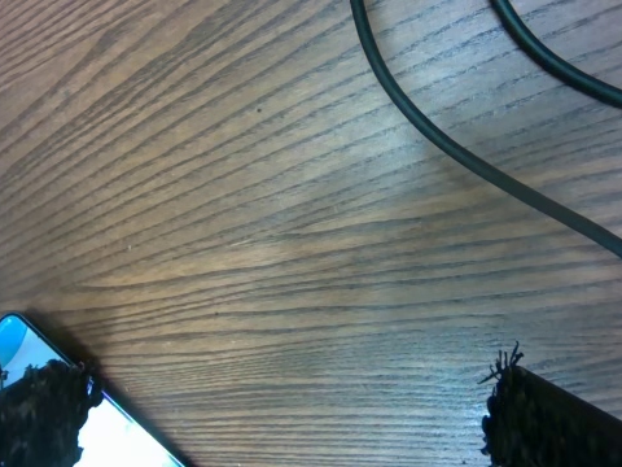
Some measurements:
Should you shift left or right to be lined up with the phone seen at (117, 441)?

left

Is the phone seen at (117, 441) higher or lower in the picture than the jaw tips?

lower

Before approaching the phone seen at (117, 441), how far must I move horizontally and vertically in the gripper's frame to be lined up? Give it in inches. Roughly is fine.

4 in to the left and 6 in down

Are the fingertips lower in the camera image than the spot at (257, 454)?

no

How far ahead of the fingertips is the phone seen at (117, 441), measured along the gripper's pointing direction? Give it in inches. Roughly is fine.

4 in

